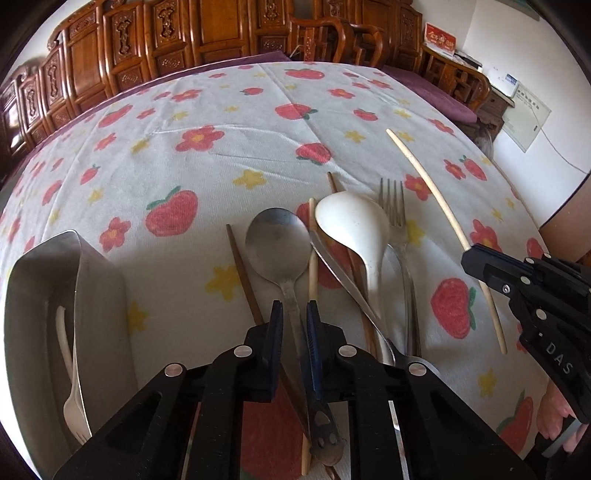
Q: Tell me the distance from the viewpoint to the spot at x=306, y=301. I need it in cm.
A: Approx. 13.9 cm.
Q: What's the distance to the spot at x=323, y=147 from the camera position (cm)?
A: Approx. 21.5 cm.
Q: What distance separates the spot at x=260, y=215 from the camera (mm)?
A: Approx. 154 mm.
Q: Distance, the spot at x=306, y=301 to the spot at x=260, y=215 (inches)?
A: Approx. 2.6 in.
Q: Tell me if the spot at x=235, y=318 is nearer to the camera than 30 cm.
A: Yes.
